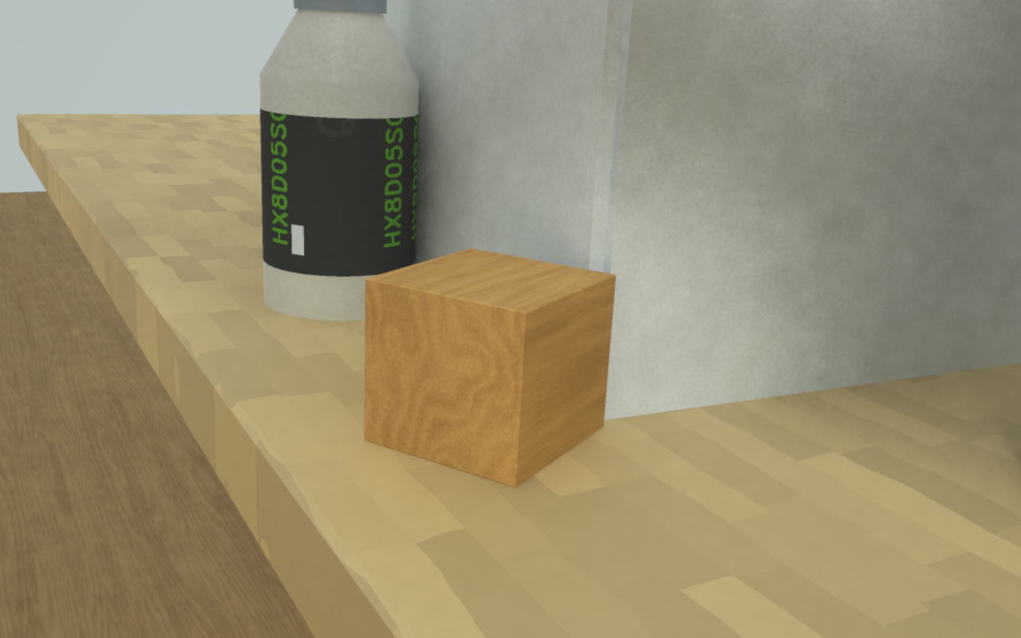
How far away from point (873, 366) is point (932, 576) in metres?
0.114

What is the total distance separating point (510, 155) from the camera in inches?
11.19

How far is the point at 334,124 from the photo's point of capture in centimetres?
31.4

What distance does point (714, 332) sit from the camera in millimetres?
267

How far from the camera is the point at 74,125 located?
0.811 metres

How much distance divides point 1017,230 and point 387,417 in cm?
20.4

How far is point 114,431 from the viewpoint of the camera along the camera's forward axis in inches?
75.57

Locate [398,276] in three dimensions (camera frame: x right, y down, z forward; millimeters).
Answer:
(-26, -10, 231)

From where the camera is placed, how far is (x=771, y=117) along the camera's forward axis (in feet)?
0.839

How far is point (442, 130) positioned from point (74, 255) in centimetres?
321.2

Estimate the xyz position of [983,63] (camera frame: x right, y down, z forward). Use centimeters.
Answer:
(13.2, -7.2, 28.2)

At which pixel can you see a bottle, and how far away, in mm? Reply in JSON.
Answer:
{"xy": [337, 159], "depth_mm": 317}

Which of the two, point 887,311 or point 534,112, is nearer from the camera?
point 534,112

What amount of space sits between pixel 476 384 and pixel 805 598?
0.079 m

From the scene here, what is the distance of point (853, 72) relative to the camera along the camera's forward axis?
0.263m

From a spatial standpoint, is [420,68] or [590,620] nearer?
[590,620]

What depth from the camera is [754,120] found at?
254 mm
